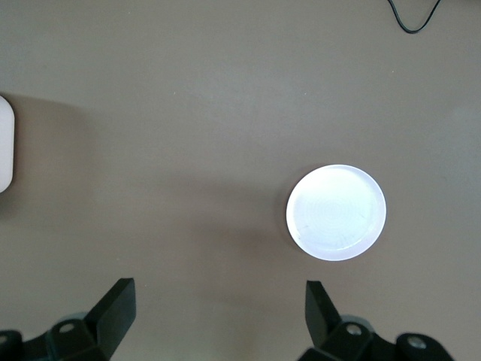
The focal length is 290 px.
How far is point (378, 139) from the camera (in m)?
0.539
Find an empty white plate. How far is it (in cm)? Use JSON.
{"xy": [337, 213], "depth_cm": 55.8}
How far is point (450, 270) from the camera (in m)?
0.571
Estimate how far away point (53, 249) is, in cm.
59.5
